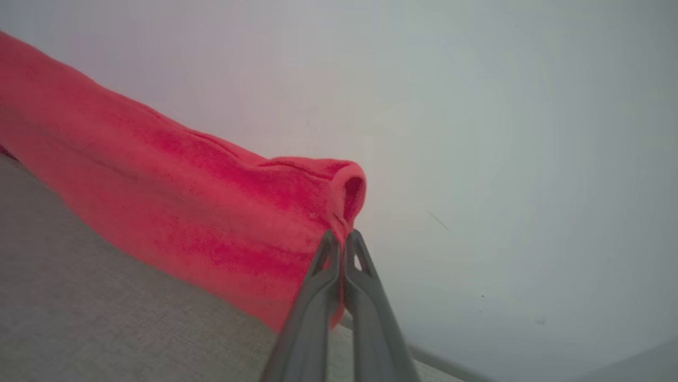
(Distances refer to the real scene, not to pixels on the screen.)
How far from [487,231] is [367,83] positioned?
15.6 centimetres

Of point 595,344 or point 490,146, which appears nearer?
point 490,146

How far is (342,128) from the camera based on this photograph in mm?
201

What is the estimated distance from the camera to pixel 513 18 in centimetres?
15.2

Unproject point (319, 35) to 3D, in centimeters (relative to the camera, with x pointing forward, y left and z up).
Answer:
(17.1, 1.2, 10.2)

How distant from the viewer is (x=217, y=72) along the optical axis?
0.202m

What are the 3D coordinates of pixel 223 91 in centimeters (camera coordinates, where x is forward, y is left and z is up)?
(20.9, 9.3, 8.0)

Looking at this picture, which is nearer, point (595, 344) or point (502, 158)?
point (502, 158)

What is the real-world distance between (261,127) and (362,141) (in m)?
0.085

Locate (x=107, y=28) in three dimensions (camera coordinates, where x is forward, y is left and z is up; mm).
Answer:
(203, 188, 132)

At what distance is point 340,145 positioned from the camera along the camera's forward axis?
0.688 ft

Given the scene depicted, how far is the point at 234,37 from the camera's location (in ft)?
0.605

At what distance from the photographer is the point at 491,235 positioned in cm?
22.1

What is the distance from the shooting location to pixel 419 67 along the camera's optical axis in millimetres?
167

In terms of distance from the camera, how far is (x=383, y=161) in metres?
0.208

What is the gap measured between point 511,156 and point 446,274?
0.429 feet

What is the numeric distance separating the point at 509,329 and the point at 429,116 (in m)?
0.256

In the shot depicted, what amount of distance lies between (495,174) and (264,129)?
0.603ft

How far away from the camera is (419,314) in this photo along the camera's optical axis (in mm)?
306

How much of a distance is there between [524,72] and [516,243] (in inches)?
5.43
